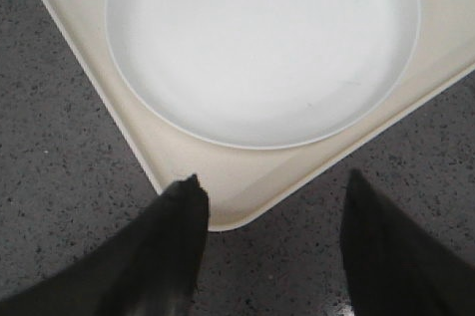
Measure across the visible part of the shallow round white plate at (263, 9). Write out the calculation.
True size: about 18.5 cm
Opposite edges: (106, 17), (419, 17)
Size in pixels = 419 - 106 = 313 px
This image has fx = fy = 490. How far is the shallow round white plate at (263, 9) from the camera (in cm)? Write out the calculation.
Depth = focal length * true size / size in pixels = 490 * 18.5 / 313 = 29.0 cm
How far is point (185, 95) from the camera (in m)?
0.285
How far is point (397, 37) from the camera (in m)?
0.297
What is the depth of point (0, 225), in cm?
25.9
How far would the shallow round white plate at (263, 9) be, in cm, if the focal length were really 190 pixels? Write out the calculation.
Depth = focal length * true size / size in pixels = 190 * 18.5 / 313 = 11.2 cm
